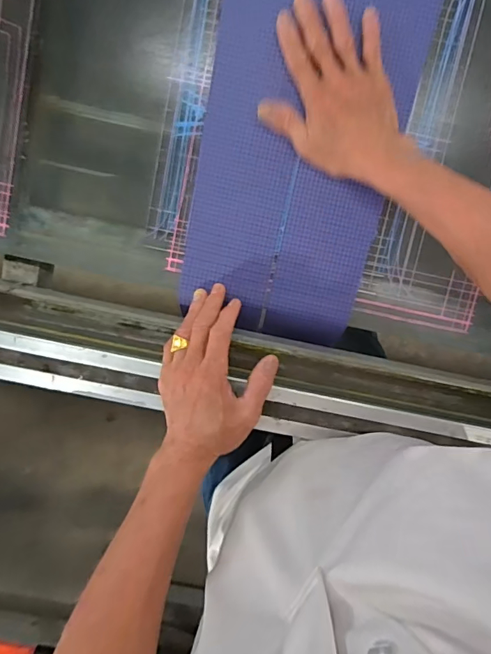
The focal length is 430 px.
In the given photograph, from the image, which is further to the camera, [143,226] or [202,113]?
[143,226]

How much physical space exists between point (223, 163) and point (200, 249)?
9.0 centimetres

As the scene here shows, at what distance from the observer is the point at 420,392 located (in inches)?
18.22

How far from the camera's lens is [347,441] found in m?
0.429

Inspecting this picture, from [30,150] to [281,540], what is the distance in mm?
407

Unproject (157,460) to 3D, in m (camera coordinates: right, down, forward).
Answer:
(-0.075, 0.113, 0.418)

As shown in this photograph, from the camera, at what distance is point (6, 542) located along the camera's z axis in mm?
1405

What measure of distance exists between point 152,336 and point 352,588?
30.4 centimetres

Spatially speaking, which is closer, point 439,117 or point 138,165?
point 439,117

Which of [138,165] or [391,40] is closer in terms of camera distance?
[391,40]

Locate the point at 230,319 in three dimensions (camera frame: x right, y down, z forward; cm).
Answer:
(-1.3, -1.1, 42.3)

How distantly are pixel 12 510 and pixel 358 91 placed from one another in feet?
4.805

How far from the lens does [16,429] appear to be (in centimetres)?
133.0

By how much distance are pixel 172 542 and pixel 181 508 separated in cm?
2.4

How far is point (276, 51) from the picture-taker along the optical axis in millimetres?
372

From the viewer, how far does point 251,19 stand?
1.197ft

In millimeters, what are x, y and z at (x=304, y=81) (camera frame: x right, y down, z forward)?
(55, -228, 367)

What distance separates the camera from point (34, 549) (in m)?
1.414

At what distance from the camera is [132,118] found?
415mm

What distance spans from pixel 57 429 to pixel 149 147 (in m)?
1.102

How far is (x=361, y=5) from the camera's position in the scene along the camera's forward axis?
35.1 cm
